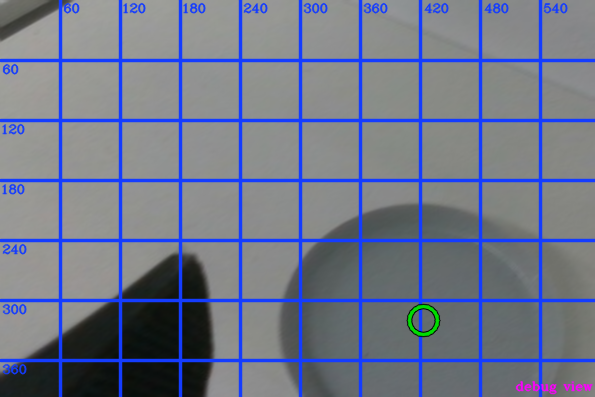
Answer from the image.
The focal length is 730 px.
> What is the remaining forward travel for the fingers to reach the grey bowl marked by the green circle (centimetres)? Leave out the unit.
32.7
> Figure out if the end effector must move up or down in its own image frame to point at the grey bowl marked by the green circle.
down
